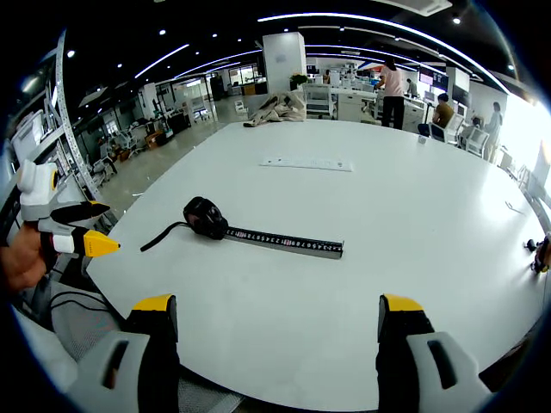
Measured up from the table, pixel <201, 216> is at 7 centimeters.
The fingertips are 16 centimeters off the table.
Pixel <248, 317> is 0 centimeters above the table.
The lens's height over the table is 29 centimeters.
